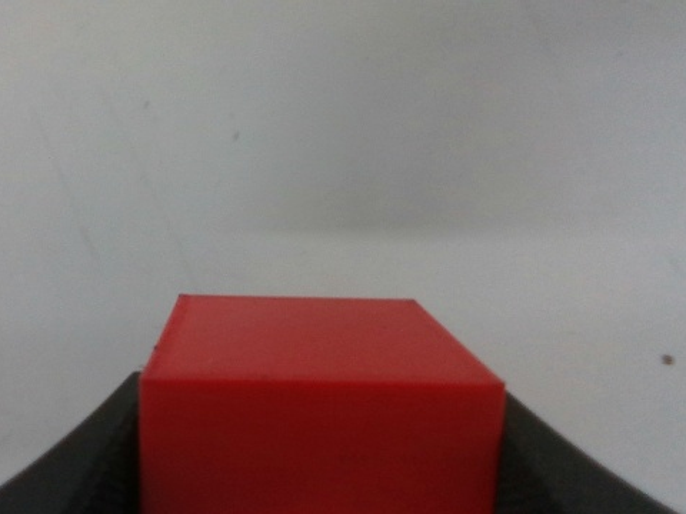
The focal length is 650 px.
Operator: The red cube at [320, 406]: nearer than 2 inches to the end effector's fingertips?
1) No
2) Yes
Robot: 2) Yes
